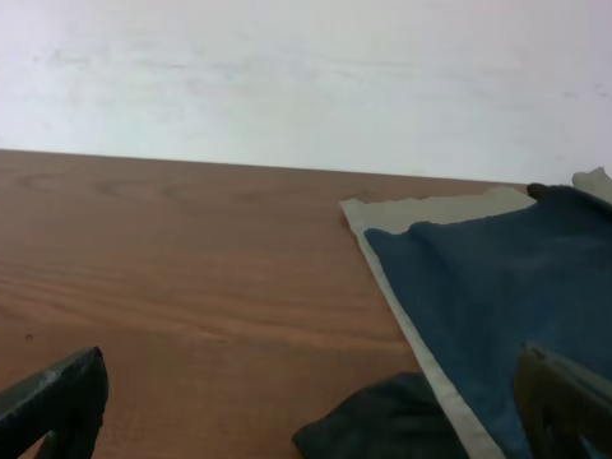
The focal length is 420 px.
6.4 inches — is the shorts located at (x=539, y=281) closer than that to the camera? (Y/N)
N

please estimate depth for the tan garment located at (x=412, y=209)
Tell me briefly.
The depth is 19.2 inches.

Of the point at (x=182, y=296) and the point at (x=316, y=42), which sits deeper in the scene? Tell me briefly.
The point at (x=316, y=42) is the more distant one.

